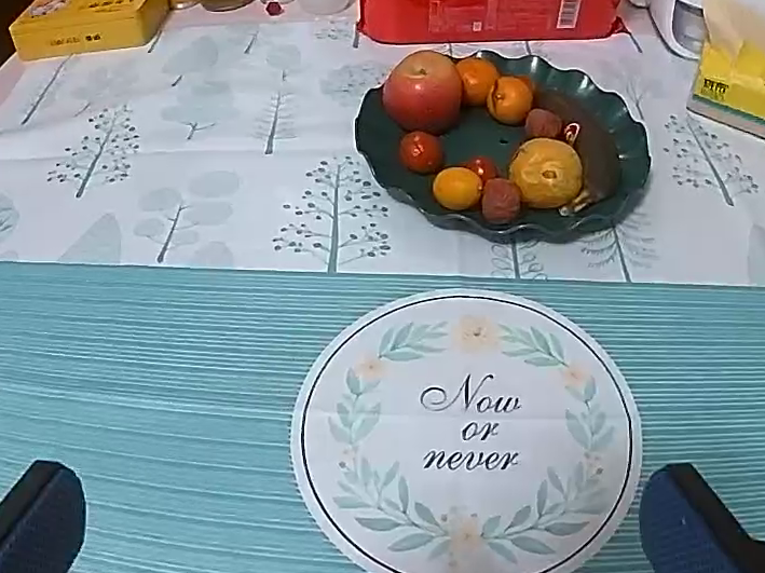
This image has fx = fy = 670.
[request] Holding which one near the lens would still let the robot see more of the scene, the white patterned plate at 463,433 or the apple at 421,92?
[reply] the apple
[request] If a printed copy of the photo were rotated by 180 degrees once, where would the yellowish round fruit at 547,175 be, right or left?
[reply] left
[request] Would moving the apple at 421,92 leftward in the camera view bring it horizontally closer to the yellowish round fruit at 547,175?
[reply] no
